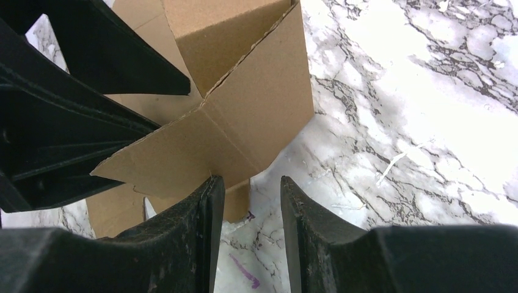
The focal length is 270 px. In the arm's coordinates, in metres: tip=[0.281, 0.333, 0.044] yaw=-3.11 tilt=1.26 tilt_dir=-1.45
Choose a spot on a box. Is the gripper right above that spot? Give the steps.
Box: at (231, 124)
Going straight down, the gripper lands at: (265, 192)
Error right in the picture ≈ 0.005 m, after correcting for the viewing angle (in raw pixels, the point is left of the landing spot)
Error up in the picture ≈ 0.014 m
Picture right, in the arm's axes = (cos(yaw), sin(yaw)) = (cos(-3.11), sin(-3.11)) = (-1.000, -0.032)
Picture up, in the arm's axes = (-sin(yaw), cos(yaw)) = (0.032, -1.000)
Move = error right · picture right + error up · picture up = 0.005 · (-1.000, -0.032) + 0.014 · (0.032, -1.000) = (-0.005, -0.014) m
Target = tip + move = (0.281, 0.333) + (-0.005, -0.014) = (0.276, 0.319) m
Distance to move = √((-0.005)² + (-0.014)²) = 0.015 m
Lined up (within 0.02 m)? 0.015 < 0.02, so yes
